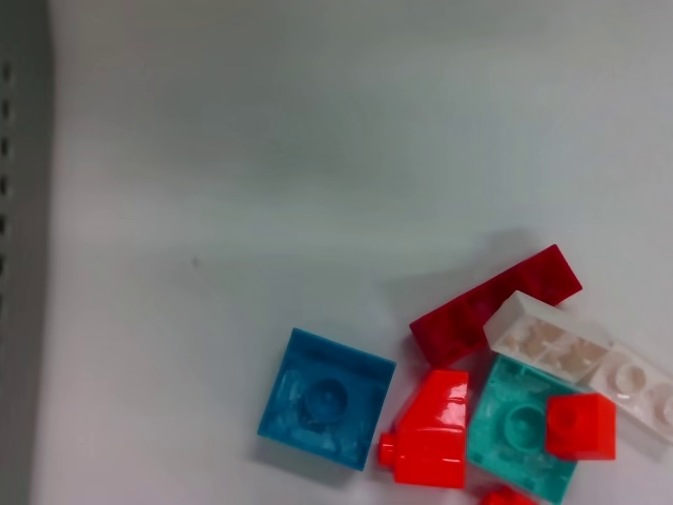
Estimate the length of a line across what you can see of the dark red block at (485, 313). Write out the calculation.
True size ≈ 4.9 cm
Opposite edges: (421, 350), (569, 267)
Size in pixels = √((569 - 421)² + (350 - 267)²) = 170 px
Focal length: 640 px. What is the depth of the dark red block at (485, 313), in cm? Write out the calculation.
Distance = focal length · true size / size in pixels = 640 · 4.9 / 170 = 18.4 cm
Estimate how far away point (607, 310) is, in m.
0.19
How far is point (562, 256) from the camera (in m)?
0.19
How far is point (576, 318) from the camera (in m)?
0.19
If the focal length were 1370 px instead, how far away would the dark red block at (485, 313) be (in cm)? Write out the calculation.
Distance = focal length · true size / size in pixels = 1370 · 4.9 / 170 = 39.5 cm
